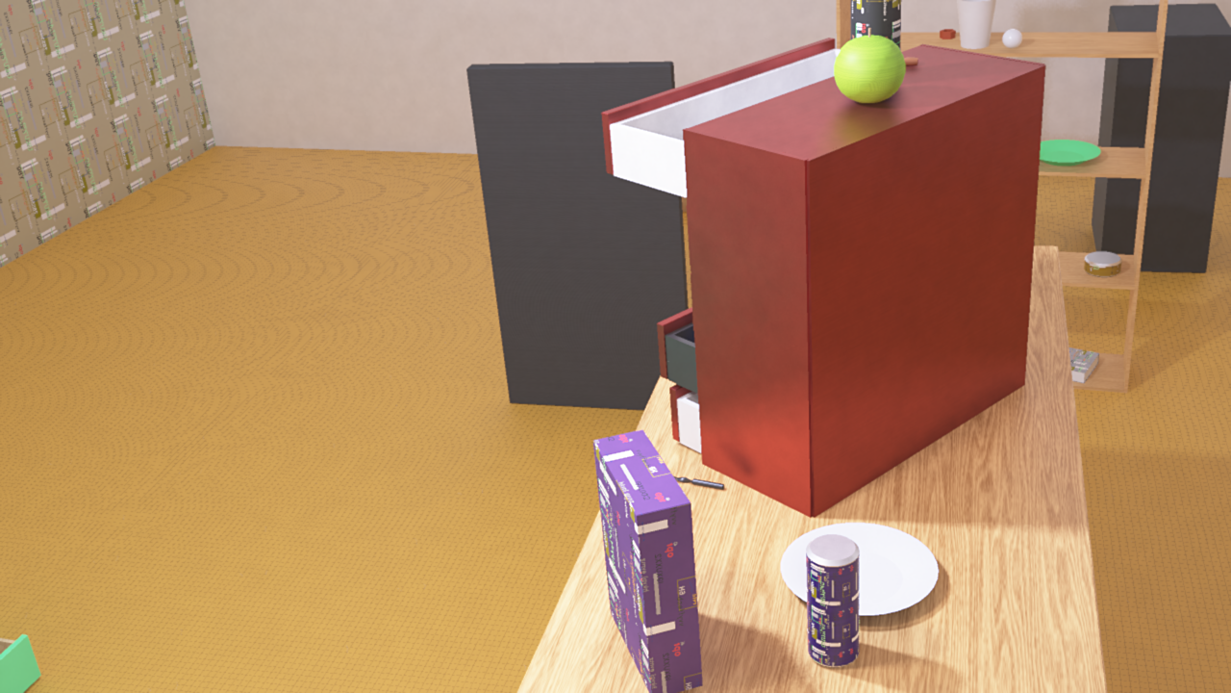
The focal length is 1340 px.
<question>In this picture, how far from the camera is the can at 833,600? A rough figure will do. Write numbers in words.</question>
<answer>four feet</answer>
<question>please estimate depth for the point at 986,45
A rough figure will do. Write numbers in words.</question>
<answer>ten feet</answer>
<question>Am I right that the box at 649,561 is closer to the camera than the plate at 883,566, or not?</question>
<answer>yes</answer>
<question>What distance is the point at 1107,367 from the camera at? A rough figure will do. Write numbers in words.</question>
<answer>eleven feet</answer>
